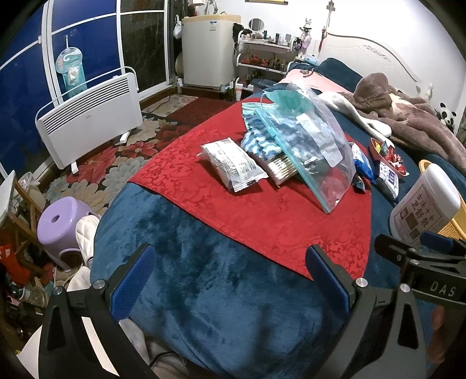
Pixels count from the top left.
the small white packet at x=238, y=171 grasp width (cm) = 4.9
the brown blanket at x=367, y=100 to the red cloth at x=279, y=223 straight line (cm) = 88.0
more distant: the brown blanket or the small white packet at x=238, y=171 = brown blanket
